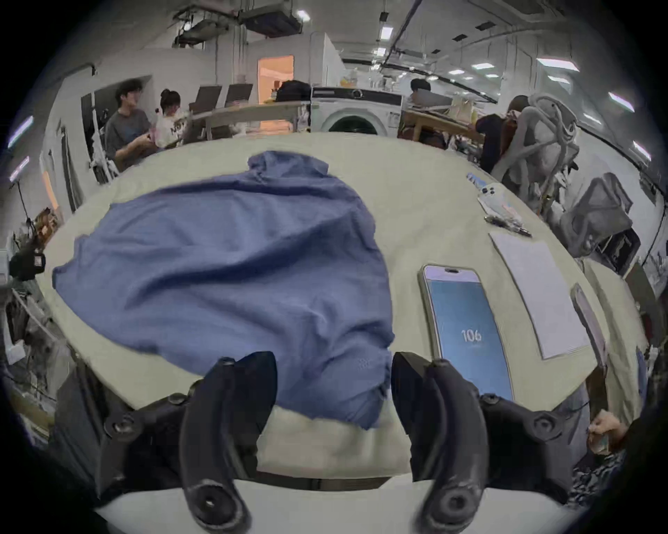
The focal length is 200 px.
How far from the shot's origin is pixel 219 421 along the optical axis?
4.7 centimetres

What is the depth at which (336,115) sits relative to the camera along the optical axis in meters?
1.012

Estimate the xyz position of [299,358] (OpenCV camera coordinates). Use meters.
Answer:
(-0.024, 0.062, 0.124)

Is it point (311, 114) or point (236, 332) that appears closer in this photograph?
point (236, 332)

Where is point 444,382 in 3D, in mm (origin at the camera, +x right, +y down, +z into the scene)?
(42, 44, 60)

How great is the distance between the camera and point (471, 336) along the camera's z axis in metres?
0.134

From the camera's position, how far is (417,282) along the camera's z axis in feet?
0.607

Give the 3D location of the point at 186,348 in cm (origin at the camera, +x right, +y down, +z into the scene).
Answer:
(-11.6, 6.4, 11.8)

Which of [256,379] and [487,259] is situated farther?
[487,259]

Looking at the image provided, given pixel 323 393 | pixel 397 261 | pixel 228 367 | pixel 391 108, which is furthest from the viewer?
pixel 391 108

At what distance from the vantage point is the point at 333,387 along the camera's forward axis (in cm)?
11.2

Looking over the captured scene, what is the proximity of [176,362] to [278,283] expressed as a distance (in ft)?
0.367

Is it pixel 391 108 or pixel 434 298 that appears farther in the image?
pixel 391 108

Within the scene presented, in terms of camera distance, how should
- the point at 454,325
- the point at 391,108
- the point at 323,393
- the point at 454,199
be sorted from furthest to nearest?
the point at 391,108 > the point at 454,199 > the point at 454,325 > the point at 323,393

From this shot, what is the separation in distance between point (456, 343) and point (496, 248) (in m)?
0.190

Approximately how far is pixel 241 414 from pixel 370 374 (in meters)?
0.085

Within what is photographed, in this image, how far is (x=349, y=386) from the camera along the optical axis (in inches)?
4.42

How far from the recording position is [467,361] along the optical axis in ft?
0.394

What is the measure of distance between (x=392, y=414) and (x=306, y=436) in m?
0.059

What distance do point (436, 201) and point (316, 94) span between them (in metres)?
1.165

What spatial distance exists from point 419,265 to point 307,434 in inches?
7.35

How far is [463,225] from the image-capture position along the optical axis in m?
0.265

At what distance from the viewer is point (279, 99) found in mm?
948
